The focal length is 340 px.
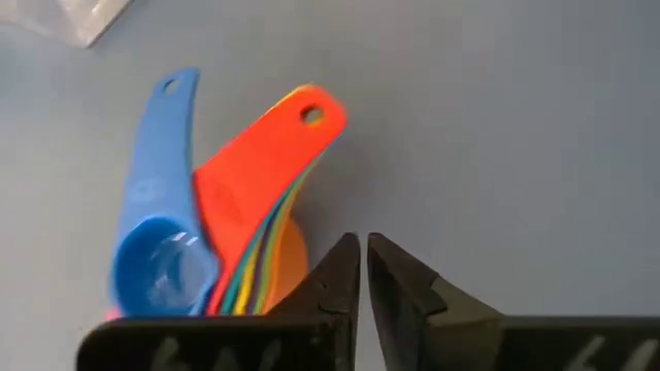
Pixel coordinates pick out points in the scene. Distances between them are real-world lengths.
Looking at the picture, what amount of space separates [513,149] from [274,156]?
0.126m

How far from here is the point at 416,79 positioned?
0.650 ft

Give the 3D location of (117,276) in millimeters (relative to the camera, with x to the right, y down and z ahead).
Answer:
(-89, 37, 137)

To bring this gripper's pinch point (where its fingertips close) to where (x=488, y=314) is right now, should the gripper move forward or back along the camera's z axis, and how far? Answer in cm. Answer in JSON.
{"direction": "back", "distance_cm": 5.3}

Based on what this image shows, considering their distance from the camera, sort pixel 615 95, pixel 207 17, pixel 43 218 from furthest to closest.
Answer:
pixel 43 218
pixel 207 17
pixel 615 95

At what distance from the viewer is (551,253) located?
16.7 centimetres

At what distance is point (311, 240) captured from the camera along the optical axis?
206mm

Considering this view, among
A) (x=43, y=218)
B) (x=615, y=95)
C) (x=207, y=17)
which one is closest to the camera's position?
(x=615, y=95)

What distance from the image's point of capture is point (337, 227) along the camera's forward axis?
20.2 centimetres

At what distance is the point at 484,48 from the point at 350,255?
0.532 feet

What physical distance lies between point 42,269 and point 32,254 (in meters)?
0.019

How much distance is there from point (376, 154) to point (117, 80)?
0.224 metres

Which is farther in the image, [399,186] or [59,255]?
[59,255]

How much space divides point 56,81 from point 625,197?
424mm

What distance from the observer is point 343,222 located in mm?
202

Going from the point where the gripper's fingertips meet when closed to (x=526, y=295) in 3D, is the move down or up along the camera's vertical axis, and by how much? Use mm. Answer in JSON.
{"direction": "down", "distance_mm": 35}

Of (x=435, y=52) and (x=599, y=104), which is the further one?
(x=435, y=52)

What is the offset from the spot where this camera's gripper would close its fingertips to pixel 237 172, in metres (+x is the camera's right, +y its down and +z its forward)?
(-0.052, -0.026, 0.037)

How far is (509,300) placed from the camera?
17.0 cm

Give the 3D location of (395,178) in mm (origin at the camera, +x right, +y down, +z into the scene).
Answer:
(37, -6, 195)

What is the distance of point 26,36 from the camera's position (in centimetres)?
31.8

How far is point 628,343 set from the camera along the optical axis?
35 millimetres

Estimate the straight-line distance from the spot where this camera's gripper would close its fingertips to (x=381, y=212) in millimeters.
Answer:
88

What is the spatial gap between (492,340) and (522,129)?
6.73 inches

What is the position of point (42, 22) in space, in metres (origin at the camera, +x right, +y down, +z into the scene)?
(-0.274, -0.158, 0.313)

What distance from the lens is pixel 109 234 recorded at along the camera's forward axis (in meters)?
0.256

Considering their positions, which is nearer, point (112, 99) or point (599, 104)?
point (599, 104)
